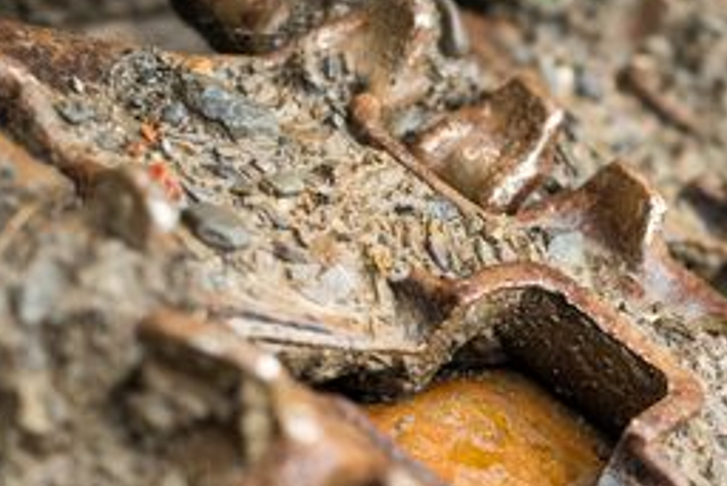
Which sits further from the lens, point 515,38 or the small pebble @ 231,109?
point 515,38

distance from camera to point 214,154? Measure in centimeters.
48.6 cm

